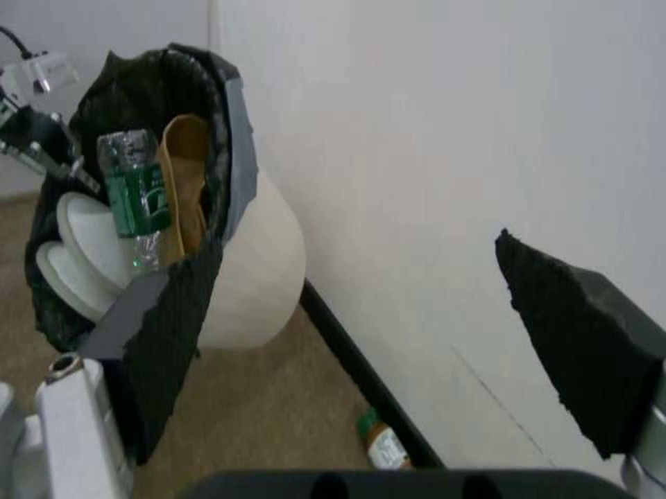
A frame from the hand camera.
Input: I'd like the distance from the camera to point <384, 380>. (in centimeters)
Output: It's about 62.1 cm away.
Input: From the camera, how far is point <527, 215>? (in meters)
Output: Approximately 0.380 m.
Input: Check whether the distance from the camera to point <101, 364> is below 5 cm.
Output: no
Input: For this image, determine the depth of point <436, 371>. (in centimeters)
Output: Somewhere near 52.6 cm.
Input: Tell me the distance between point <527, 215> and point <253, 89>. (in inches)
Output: Best guess: 22.7 in.
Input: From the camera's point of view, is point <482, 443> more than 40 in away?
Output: no
